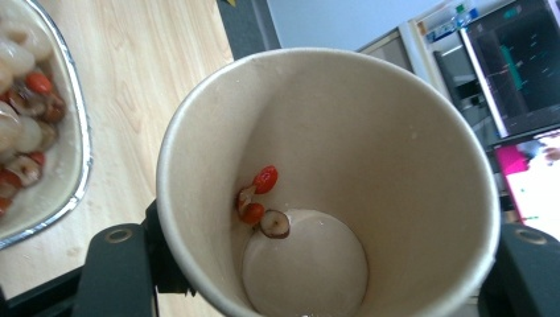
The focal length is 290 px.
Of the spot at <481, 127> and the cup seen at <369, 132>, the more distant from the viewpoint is the spot at <481, 127>.
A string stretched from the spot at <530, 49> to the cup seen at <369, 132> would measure 1.78 metres.
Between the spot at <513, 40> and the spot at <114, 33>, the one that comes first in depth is the spot at <114, 33>.
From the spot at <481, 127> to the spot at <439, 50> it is 0.47 metres.
